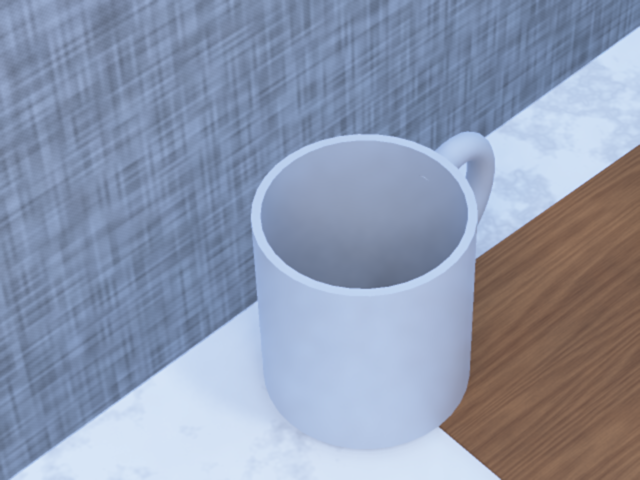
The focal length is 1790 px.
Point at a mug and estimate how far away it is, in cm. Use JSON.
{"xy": [369, 239], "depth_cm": 62.4}
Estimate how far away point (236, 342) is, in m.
0.633
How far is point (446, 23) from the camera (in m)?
0.992
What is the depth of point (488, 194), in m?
0.631
